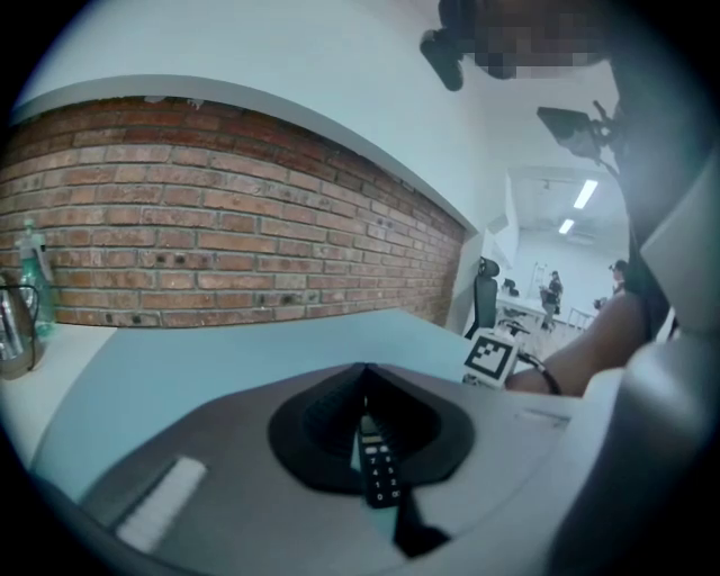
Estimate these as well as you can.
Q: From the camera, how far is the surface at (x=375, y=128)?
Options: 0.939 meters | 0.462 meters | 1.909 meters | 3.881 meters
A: 0.462 meters
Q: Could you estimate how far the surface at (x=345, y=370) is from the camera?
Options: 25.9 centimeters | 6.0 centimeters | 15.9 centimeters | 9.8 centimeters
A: 9.8 centimeters
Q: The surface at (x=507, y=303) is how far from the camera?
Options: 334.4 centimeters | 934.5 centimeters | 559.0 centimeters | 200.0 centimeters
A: 200.0 centimeters
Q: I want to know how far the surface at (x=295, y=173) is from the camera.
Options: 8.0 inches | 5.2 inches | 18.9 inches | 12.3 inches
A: 18.9 inches
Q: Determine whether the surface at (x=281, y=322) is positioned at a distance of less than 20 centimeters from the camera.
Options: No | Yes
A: No
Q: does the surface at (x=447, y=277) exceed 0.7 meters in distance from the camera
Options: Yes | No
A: Yes
